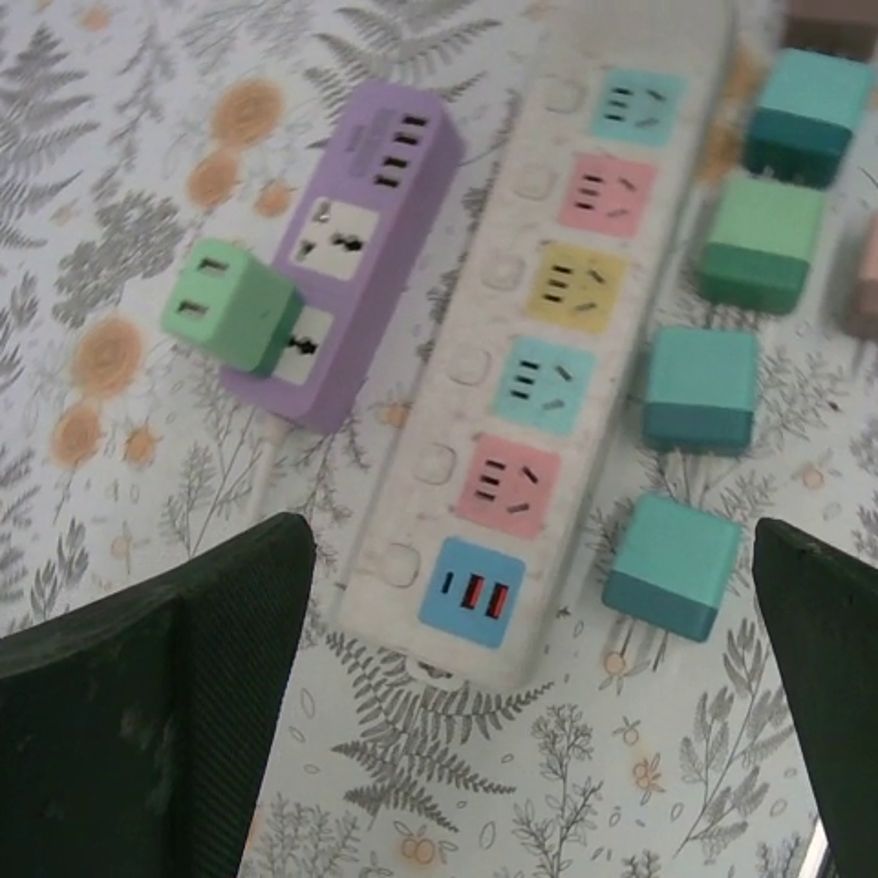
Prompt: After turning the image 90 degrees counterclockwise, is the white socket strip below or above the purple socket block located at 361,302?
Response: Above.

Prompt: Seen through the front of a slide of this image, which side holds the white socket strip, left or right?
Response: Right.

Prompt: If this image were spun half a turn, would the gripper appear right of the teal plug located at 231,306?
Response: No.

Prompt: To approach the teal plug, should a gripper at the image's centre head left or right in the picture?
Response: Left.

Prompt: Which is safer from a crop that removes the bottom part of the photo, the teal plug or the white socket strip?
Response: The white socket strip.

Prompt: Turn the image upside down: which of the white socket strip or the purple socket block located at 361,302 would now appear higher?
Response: The purple socket block.

